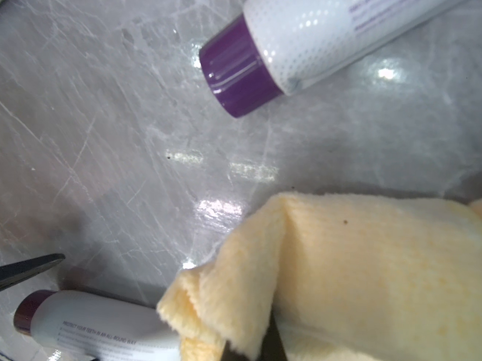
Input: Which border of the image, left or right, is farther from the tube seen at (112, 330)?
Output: right
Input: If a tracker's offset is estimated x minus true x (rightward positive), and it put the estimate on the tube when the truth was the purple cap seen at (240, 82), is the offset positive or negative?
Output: negative
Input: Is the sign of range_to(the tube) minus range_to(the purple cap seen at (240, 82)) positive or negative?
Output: positive
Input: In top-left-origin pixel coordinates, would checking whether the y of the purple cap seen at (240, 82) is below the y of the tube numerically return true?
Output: yes
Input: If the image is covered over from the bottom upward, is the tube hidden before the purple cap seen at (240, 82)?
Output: yes
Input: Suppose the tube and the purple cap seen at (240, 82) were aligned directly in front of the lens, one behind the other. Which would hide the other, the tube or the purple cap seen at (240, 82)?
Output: the purple cap
